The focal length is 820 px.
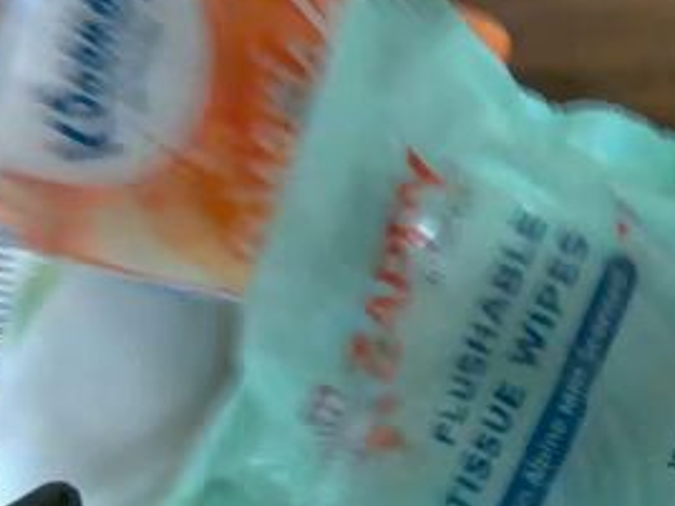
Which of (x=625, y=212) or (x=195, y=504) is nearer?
(x=625, y=212)

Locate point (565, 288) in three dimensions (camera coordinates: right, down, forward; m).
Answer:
(0.029, 0.005, 0.102)

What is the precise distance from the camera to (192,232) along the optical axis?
0.401 feet

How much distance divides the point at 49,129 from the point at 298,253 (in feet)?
0.12

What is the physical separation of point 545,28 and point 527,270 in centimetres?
6.8

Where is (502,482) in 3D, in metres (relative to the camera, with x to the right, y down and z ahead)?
(0.022, 0.030, 0.105)

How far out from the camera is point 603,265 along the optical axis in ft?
0.33

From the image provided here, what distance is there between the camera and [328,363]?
0.372 feet

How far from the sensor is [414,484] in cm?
10.9

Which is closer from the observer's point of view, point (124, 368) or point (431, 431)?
point (431, 431)

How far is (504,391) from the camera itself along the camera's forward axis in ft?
0.34

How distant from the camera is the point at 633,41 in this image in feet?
0.47

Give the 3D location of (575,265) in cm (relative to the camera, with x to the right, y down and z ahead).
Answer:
(3.1, 0.2, 10.2)

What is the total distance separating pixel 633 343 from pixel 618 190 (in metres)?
0.02

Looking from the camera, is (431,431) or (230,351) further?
(230,351)

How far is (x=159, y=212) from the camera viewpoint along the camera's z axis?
0.12 metres

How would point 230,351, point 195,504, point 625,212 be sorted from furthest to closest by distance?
point 230,351 → point 195,504 → point 625,212

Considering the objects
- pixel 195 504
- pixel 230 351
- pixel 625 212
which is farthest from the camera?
pixel 230 351

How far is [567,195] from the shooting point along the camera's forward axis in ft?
0.34

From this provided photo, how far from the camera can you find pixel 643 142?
0.12m

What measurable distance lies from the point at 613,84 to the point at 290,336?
0.247 ft

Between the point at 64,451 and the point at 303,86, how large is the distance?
7.0 cm

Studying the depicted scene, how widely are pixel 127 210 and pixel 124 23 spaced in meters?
0.03
